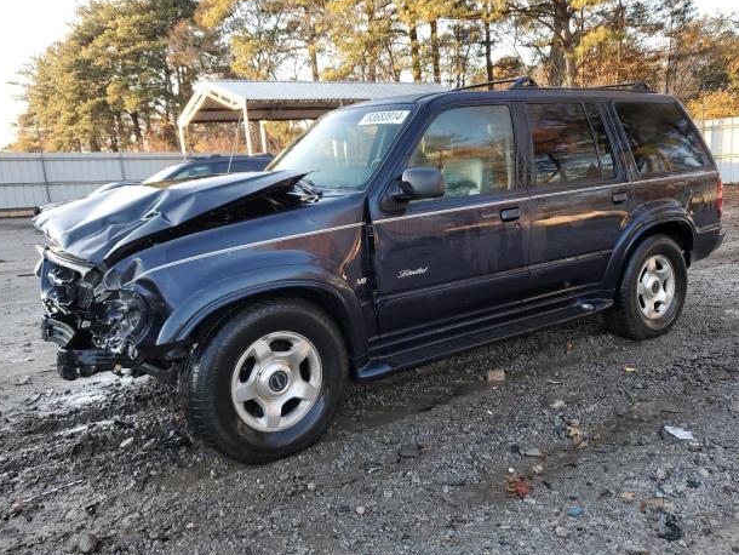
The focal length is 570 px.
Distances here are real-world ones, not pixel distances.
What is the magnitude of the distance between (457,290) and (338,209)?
996 mm

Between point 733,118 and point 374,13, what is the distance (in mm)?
13967

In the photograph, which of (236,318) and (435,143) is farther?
(435,143)

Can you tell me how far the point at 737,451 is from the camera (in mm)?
3038

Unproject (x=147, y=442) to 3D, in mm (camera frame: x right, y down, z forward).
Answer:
(-1339, 996, 3423)

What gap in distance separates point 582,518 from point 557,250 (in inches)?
82.3

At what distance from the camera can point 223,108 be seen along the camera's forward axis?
73.2ft

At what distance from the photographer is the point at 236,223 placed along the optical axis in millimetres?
3021

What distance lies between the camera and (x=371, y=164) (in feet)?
11.7

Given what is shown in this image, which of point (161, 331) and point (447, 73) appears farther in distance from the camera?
point (447, 73)

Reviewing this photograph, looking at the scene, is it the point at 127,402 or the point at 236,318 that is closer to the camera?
the point at 236,318

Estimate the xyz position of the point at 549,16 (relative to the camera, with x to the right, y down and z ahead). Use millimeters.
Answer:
(6414, -9304, 20199)

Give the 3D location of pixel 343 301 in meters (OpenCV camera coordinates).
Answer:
(-0.15, 0.14, 3.25)

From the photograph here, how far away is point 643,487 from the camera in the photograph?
2.77m

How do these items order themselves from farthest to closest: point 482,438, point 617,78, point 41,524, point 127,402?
1. point 617,78
2. point 127,402
3. point 482,438
4. point 41,524

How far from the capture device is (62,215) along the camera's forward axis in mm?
3584

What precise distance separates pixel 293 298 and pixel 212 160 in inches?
369

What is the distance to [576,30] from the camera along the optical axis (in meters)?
20.9

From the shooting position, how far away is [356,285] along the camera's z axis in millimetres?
3334

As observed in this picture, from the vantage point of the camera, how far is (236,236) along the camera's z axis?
117 inches

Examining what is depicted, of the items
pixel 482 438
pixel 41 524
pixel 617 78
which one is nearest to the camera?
pixel 41 524

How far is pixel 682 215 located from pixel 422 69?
21.5 m

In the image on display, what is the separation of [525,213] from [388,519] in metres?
2.27
